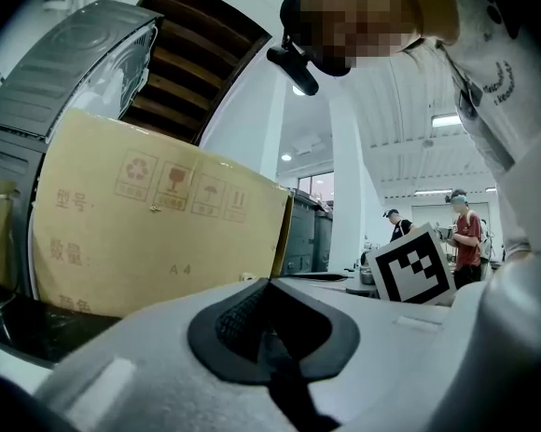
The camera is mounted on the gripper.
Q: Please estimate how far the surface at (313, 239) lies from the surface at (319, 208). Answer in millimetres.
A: 261 millimetres
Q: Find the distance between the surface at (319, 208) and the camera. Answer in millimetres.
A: 1118 millimetres
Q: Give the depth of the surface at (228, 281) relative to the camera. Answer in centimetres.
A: 27.5 centimetres
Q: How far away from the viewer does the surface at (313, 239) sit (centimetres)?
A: 109.6 centimetres
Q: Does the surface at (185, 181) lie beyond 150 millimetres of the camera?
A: Yes
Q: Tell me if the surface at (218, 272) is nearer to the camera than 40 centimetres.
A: Yes
